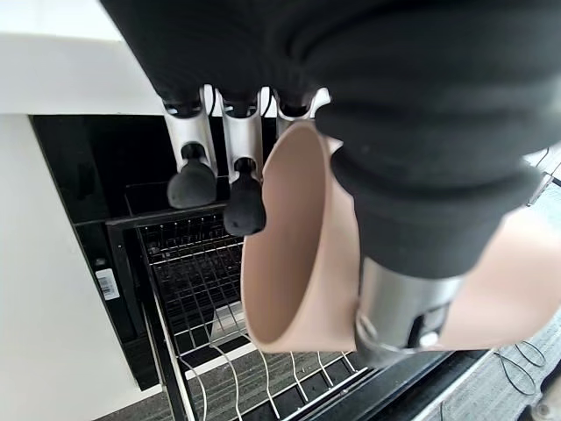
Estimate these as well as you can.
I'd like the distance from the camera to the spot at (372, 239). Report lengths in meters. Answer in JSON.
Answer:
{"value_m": 0.066}
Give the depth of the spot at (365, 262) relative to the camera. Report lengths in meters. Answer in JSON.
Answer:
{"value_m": 0.073}
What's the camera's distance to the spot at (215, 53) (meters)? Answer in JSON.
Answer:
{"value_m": 0.069}
